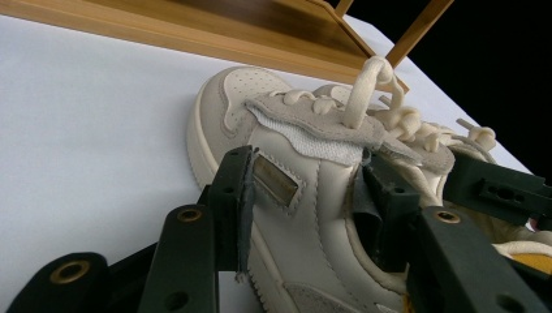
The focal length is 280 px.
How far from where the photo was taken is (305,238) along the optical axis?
87 mm

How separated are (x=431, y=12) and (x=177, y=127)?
1.092ft

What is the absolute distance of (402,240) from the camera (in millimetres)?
75

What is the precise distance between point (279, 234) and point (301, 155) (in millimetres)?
26

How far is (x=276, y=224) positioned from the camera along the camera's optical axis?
0.09 m

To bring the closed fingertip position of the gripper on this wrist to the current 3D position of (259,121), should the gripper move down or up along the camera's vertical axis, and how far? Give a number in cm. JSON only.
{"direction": "up", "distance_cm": 2.0}

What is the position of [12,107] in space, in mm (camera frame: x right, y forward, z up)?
(-112, 120, 21)

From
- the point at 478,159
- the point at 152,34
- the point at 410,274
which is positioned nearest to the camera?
the point at 410,274

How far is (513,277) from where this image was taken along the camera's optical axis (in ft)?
0.17

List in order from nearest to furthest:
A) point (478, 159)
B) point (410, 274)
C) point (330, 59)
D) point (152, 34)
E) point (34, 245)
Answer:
point (410, 274) → point (34, 245) → point (478, 159) → point (152, 34) → point (330, 59)

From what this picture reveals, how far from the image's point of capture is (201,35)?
0.705 feet

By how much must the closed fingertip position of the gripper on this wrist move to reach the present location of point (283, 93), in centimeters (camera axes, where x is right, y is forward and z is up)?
(-0.7, 0.9, 3.5)

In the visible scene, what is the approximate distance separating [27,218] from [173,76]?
0.375 feet

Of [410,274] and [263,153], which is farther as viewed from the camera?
[263,153]

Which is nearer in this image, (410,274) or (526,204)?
(410,274)

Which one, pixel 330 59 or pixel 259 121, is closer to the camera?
pixel 259 121

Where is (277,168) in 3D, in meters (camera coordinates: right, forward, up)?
(0.001, 0.094, -0.004)

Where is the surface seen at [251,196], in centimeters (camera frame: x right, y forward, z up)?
(-0.8, 9.2, -1.3)

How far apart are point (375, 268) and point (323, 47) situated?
30.2 cm

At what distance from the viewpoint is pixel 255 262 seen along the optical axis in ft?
0.31

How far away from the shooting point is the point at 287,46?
28.6 centimetres

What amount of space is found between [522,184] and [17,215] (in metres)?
0.20

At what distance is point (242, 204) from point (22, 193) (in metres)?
0.09

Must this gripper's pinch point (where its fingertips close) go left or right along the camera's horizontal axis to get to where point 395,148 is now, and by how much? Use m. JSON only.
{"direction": "right", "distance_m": 0.029}

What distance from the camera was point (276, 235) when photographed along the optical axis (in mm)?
92

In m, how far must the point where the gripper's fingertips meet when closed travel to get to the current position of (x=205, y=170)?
0.04

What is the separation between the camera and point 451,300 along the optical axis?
51 millimetres
